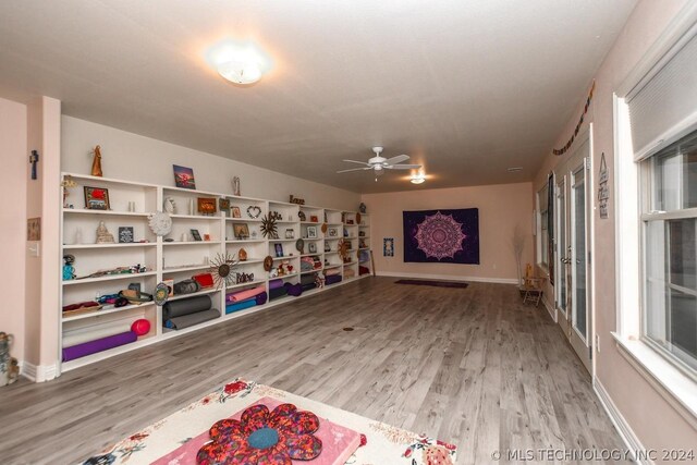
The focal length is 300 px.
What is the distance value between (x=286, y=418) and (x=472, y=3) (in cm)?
264

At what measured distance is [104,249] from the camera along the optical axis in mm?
3537

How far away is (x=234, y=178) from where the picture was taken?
5.05 metres

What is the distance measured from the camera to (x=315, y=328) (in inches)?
163

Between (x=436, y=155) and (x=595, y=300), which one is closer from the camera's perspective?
(x=595, y=300)

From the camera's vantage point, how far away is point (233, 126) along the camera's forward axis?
139 inches

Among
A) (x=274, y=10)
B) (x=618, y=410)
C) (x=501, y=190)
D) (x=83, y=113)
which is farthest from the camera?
(x=501, y=190)

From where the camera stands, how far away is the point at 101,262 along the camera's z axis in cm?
352

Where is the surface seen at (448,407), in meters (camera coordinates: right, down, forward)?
(0.75, 1.32, 2.24)

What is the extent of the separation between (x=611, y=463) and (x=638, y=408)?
13.7 inches

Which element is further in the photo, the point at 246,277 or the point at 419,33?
the point at 246,277

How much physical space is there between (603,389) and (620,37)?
97.8 inches

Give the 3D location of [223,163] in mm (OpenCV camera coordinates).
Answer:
(-2079, -1144, 4965)

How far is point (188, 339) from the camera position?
3.79 meters

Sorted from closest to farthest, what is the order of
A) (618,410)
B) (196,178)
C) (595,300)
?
(618,410) < (595,300) < (196,178)

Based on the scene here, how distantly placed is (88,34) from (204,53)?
67 cm

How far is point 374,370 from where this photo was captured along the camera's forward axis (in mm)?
2850

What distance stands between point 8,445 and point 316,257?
17.6 feet

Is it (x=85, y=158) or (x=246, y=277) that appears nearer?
(x=85, y=158)

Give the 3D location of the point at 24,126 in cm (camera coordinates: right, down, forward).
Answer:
(-320, -104, 295)

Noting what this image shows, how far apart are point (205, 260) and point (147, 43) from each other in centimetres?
326

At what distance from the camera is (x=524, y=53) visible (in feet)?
6.97

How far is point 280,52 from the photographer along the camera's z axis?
2094 millimetres
